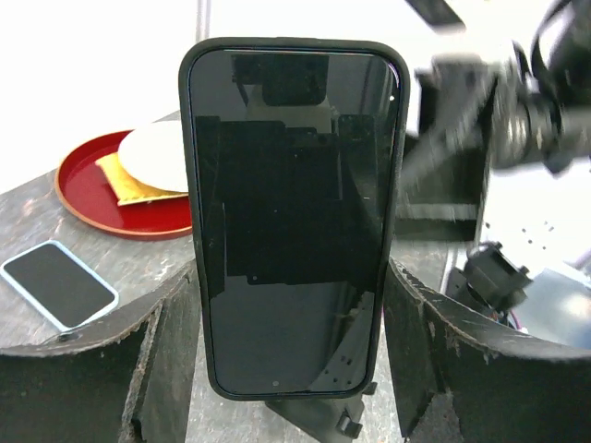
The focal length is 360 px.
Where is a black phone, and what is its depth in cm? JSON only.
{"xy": [294, 120], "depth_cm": 11.8}
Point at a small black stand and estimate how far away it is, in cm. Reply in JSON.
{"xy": [323, 420], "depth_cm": 43.7}
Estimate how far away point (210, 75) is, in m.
0.11
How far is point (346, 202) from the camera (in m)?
0.13
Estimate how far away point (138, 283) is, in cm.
51.8
